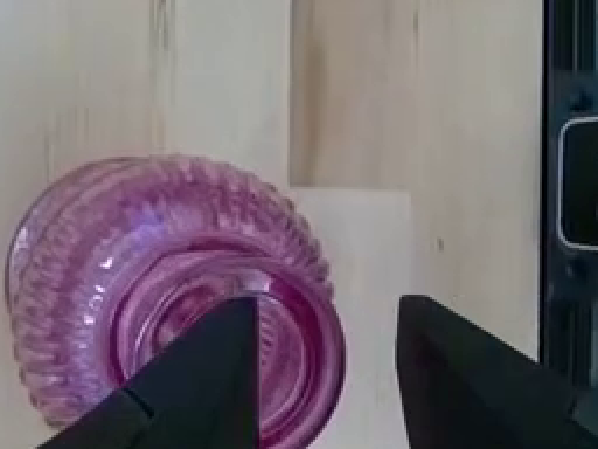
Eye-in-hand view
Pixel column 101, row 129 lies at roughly 20.8 cm from the camera.
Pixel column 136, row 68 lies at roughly 20.9 cm from the camera.
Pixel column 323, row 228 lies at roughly 23.1 cm from the camera.
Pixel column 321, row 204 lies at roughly 23.1 cm from the camera.
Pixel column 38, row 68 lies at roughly 20.0 cm from the camera.
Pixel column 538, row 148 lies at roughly 25.5 cm from the camera.
